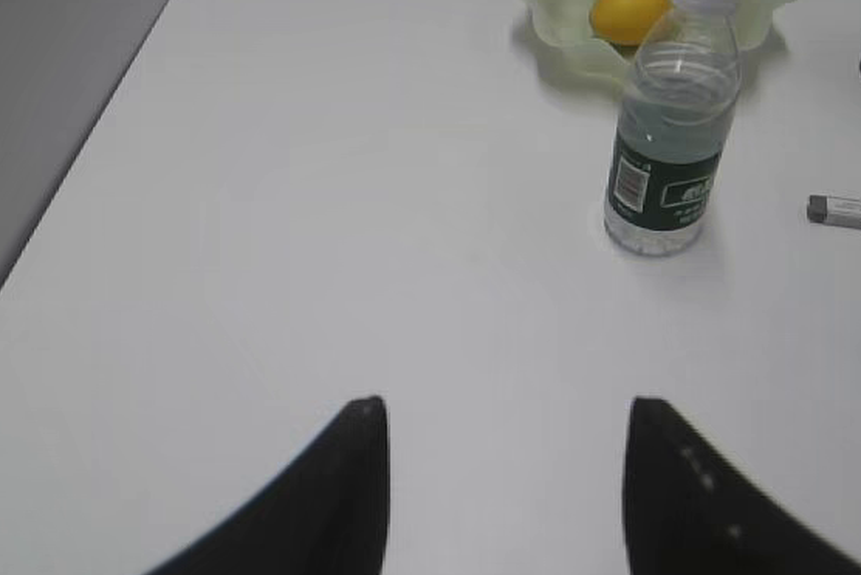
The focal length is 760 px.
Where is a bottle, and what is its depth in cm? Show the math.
Position in the image: (682, 89)
Endpoints: (625, 87), (732, 115)
Span in the image = sqrt((732 - 625)^2 + (115 - 87)^2) = 111 px
Actual span ≈ 5.5 cm
Distance from the camera = focal length * actual span / span in the image = 760 * 5.5 / 111 = 37.7 cm
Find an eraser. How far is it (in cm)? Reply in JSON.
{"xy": [826, 210], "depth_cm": 46.2}
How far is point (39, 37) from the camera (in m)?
0.474
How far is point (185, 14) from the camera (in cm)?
63.3
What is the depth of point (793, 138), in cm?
52.1
